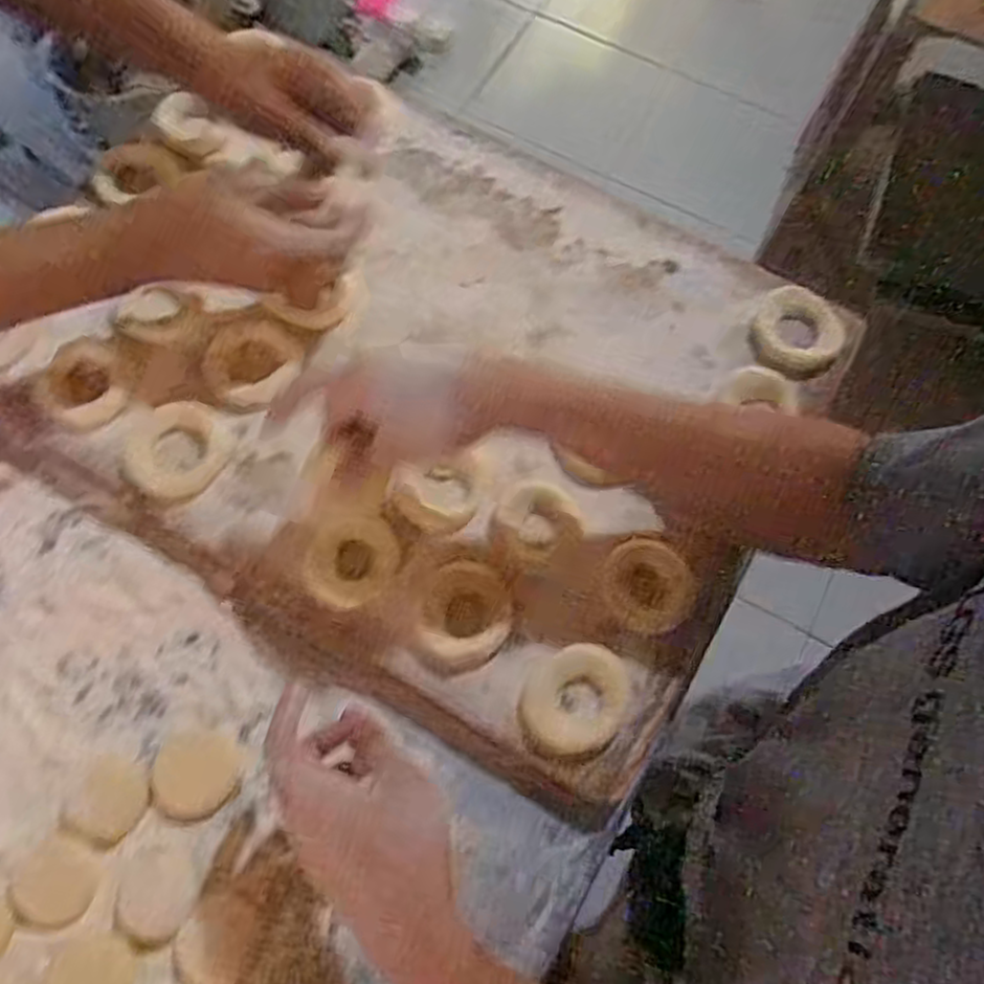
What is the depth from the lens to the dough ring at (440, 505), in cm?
55.4
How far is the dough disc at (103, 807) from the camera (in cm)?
50.2
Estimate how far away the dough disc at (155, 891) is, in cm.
47.6
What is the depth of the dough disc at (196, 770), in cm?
51.1
